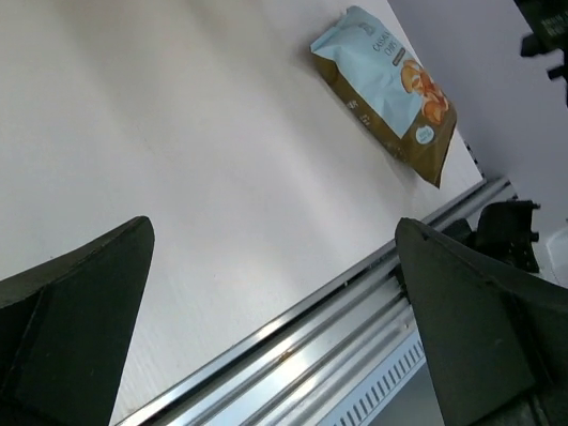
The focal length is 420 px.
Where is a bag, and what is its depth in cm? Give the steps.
Position in the image: (363, 62)
Edge pixels: (331, 28), (446, 154)
Size in the image = √((446 - 331)² + (154 - 28)²) = 171 px
Real size ≈ 24.9 cm
Depth = focal length · real size / size in the image = 420 · 24.9 / 171 = 61.2 cm
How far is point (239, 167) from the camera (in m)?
0.48
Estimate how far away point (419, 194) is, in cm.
64.7
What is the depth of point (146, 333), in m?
0.36
